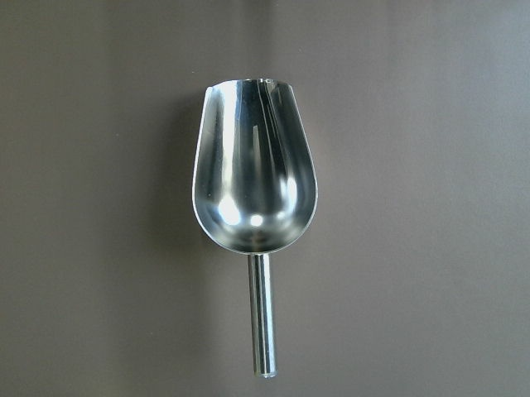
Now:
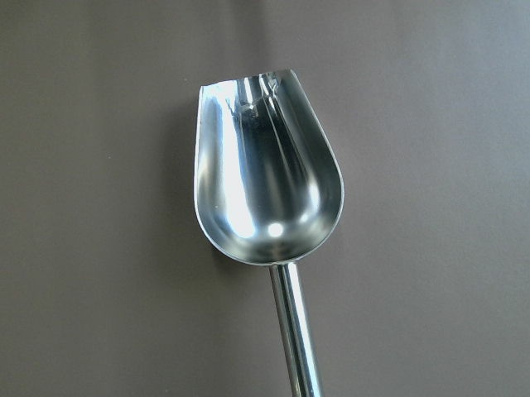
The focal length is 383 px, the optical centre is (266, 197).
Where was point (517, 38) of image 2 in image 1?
[489, 80]
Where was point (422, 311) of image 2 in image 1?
[364, 296]
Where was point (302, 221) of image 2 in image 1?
[280, 217]
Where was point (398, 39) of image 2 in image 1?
[388, 64]
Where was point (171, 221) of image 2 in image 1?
[168, 198]
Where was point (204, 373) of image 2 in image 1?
[183, 324]
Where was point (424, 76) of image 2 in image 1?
[403, 102]
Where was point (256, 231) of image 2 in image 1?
[240, 219]
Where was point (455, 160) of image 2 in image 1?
[414, 179]
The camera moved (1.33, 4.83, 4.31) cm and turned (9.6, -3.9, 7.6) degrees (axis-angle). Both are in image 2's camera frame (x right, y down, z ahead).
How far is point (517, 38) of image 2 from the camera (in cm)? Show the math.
Match in image 1: (489, 80)
Lens distortion: small
Without the rotation = (489, 80) rotated by (-9.6, 3.9, -7.6) degrees = (501, 114)
Disparity in y = 114 - 38 = 76 px
Pixels from centre = 114 - 197 = -83 px
Depth = (focal length × move down - pixels from centre × move ahead) / disparity = (383 × 4.83 - (-83) × 4.31) / 76 = (1849.89 - (-357.73)) / 76 = 2207.62 / 76 = 29.0 cm
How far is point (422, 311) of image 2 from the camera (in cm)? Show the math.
Match in image 1: (364, 296)
Lens distortion: small
Without the rotation = (364, 296) rotated by (-9.6, 3.9, -7.6) degrees = (417, 354)
Disparity in y = 354 - 311 = 43 px
Pixels from centre = 354 - 197 = 157 px
Depth = (focal length × move down - pixels from centre × move ahead) / disparity = (383 × 4.83 - 157 × 4.31) / 43 = (1849.89 - 676.67) / 43 = 1173.22 / 43 = 27.3 cm
